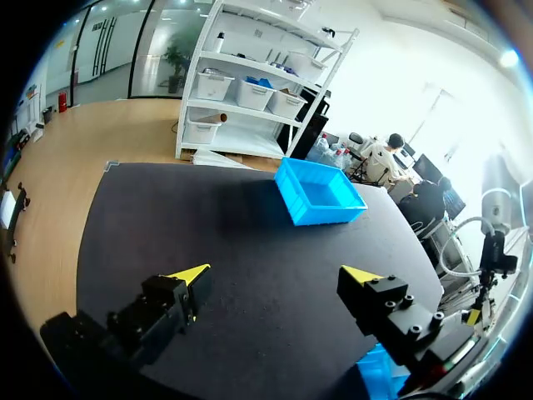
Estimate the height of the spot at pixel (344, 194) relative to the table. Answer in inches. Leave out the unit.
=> 1.5
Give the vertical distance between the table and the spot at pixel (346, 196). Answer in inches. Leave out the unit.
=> 1.6
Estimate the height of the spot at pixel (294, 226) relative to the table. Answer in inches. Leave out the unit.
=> 0.0
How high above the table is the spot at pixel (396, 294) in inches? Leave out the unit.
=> 9.1
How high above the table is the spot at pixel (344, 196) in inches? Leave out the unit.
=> 1.4
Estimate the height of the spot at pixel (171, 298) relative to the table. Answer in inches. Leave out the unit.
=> 7.2
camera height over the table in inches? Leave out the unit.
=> 10.9
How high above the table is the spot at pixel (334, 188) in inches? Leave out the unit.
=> 0.8
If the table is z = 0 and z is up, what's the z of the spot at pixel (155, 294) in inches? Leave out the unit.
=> 6.9
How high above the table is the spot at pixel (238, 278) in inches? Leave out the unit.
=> 0.0
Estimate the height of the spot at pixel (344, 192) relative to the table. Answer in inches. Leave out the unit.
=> 1.7
